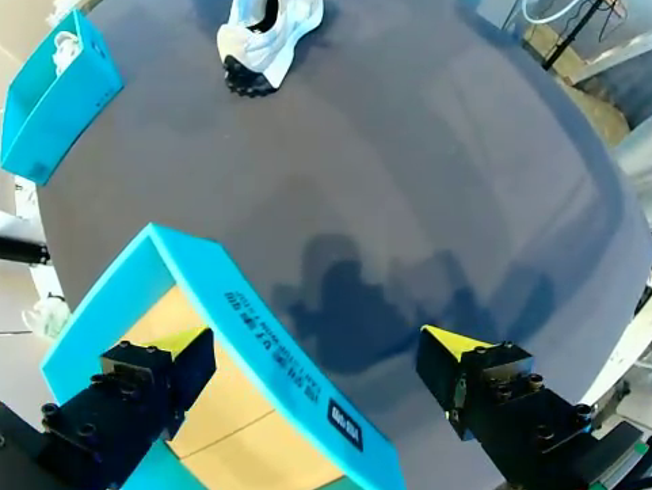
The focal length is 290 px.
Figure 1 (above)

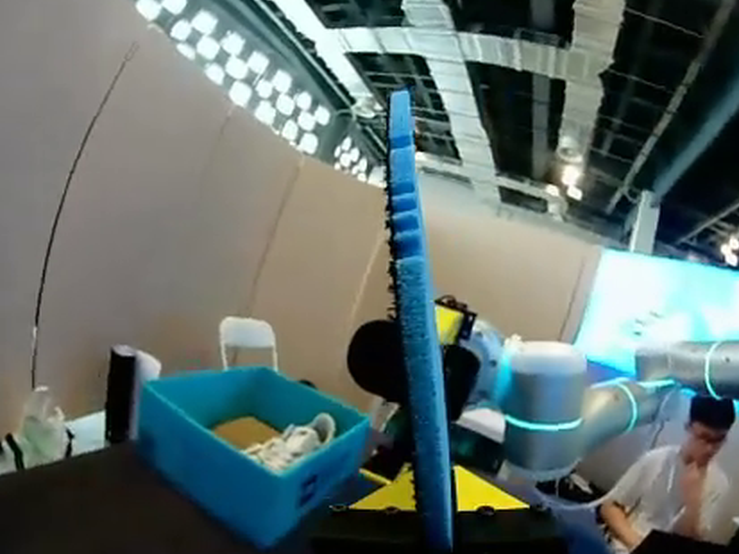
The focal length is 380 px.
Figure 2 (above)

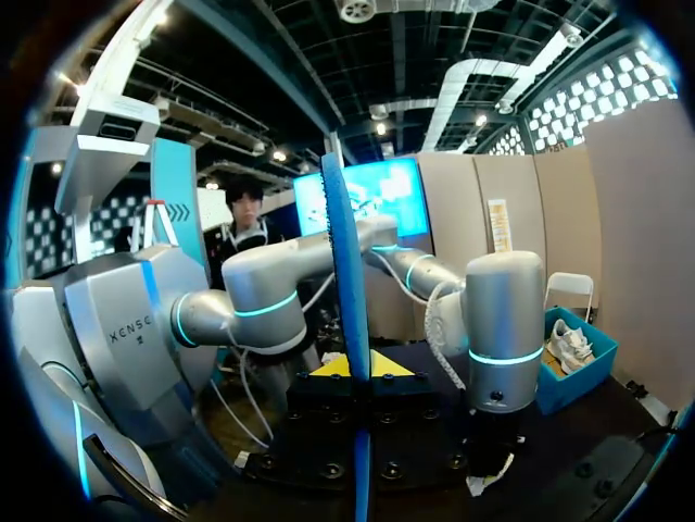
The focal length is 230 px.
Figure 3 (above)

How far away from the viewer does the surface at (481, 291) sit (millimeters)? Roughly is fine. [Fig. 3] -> 214 mm
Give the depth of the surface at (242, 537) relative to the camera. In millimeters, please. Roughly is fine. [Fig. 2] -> 434 mm
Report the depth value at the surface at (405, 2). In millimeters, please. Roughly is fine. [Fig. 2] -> 3984 mm
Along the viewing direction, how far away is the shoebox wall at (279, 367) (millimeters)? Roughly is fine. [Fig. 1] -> 243 mm
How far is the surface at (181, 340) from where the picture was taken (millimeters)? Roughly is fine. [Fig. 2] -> 2028 mm
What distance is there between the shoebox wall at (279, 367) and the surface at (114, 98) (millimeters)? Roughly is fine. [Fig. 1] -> 574 mm
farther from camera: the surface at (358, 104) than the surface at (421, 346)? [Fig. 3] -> Yes
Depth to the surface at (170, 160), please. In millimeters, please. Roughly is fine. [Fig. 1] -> 373 mm
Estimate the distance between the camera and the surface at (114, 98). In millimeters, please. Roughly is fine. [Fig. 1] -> 401 mm
